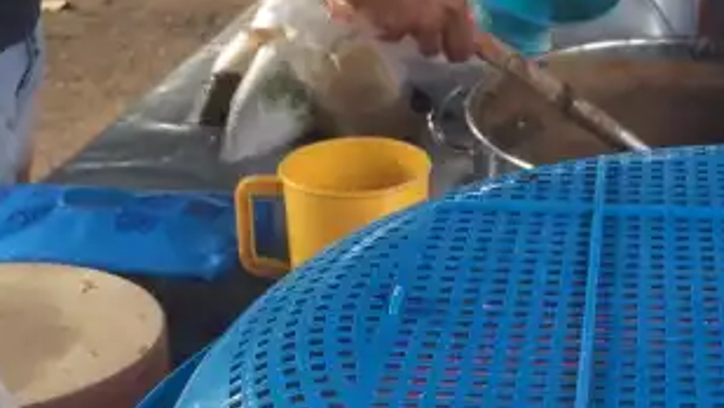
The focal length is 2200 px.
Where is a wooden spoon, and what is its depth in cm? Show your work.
Position in the image: (556, 92)
Edge pixels: (476, 38), (645, 151)
Apparent span = sqrt((645 - 476)**2 + (151 - 38)**2) = 203 px
Actual span ~ 15.0 cm
Distance = focal length * actual span / apparent span = 2200 * 15.0 / 203 = 162.6 cm
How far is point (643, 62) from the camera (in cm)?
174.1
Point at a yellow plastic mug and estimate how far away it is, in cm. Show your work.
Position in the image: (329, 195)
Edge pixels: (237, 238), (425, 153)
Apparent span = sqrt((425 - 237)**2 + (238 - 153)**2) = 206 px
Actual span ~ 14.8 cm
Distance = focal length * actual span / apparent span = 2200 * 14.8 / 206 = 158.1 cm
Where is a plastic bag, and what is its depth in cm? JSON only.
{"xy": [94, 230], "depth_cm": 162.9}
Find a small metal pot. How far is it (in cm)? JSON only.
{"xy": [687, 102], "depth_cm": 174.1}
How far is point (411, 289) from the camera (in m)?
1.159
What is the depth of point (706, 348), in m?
1.122
